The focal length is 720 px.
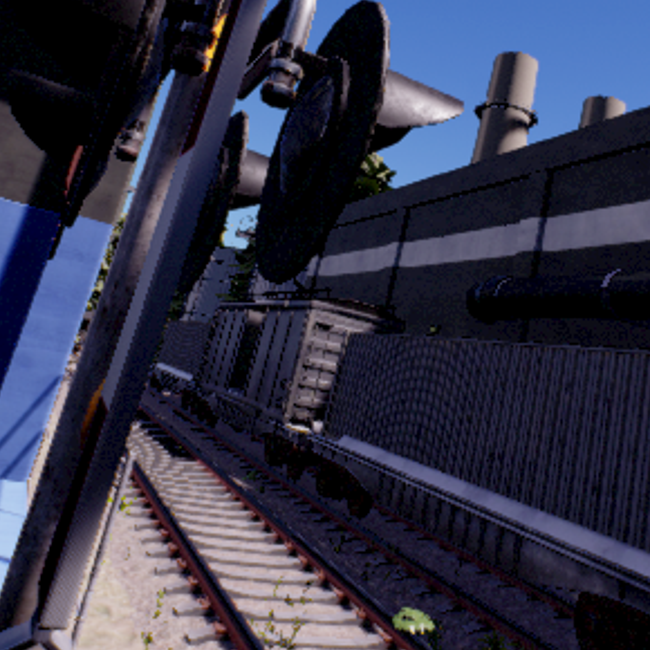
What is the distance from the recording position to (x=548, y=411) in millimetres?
11074

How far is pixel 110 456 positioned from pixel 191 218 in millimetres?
573

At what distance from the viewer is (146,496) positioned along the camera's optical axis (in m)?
15.0

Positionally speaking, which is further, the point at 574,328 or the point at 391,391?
the point at 574,328

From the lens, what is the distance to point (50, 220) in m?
15.4

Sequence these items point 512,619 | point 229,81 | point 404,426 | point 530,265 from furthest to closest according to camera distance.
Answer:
1. point 530,265
2. point 404,426
3. point 512,619
4. point 229,81

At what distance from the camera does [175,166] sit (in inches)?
80.0

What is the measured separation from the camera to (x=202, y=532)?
1342 cm

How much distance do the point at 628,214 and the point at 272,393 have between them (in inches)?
444

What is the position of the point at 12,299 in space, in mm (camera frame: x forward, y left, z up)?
(15281, 6036, 679)

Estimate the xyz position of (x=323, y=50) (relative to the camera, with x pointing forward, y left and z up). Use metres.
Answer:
(1.96, 0.00, 0.78)

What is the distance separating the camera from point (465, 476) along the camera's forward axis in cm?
1280

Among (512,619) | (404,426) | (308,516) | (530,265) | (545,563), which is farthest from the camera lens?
(530,265)

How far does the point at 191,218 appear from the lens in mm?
1820

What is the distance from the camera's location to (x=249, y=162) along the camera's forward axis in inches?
111

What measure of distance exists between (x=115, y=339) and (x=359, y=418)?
15.1m

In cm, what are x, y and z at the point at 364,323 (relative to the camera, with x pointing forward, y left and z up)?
(2132, -124, 16)

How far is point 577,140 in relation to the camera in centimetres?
1874

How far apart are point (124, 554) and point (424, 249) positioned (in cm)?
1713

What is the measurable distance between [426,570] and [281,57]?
486 inches

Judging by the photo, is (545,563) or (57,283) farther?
(57,283)

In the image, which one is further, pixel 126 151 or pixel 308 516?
pixel 308 516

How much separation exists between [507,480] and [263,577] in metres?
3.88
